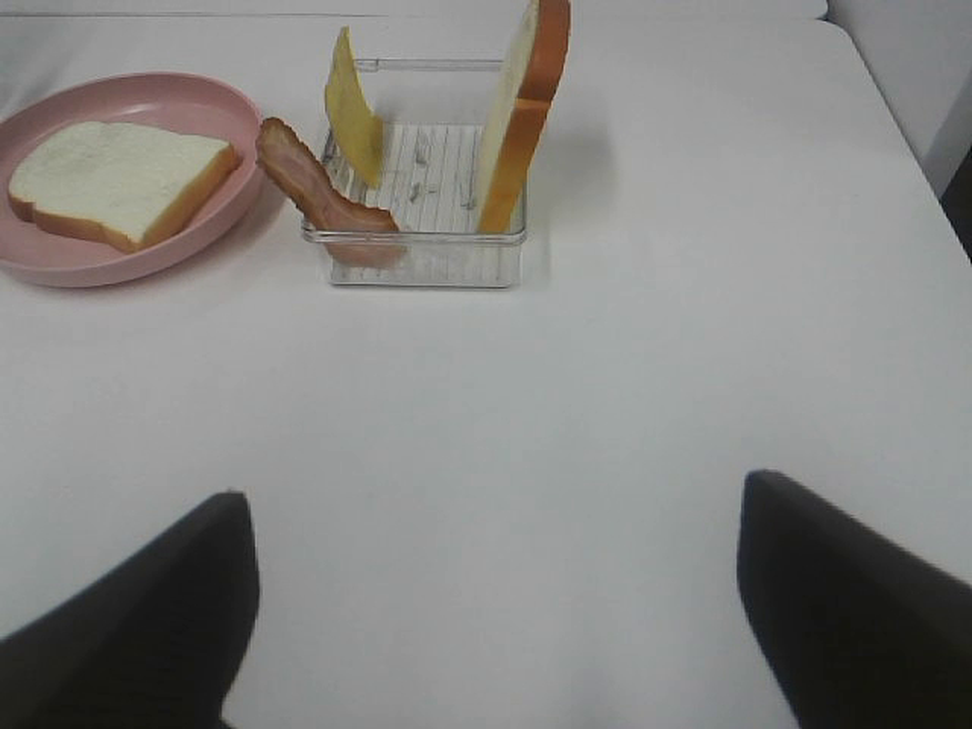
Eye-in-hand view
[request] How far should you strafe to line up with the bacon @ column 292, row 166?
(A) 10 cm left
(B) 10 cm right
[reply] (A) 10 cm left
[request] Is the bacon @ column 292, row 166 still farther away than 15 cm along the line the tool tip is pointing?
(A) Yes
(B) No
[reply] (A) Yes
